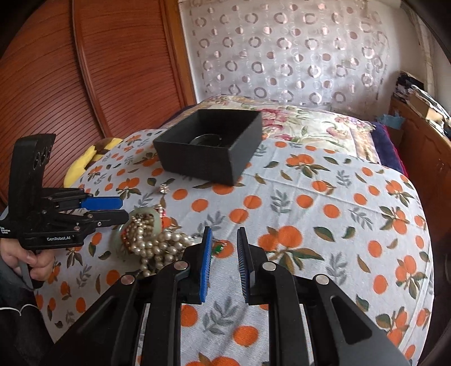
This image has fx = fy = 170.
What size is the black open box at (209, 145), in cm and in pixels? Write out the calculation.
True size ~ 15.1 cm
Opposite edges: (153, 142), (256, 149)
Size in pixels = sqrt((256 - 153)**2 + (149 - 142)**2) = 103 px
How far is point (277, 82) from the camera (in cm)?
163.3
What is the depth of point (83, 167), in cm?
47.4
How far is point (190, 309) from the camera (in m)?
0.122
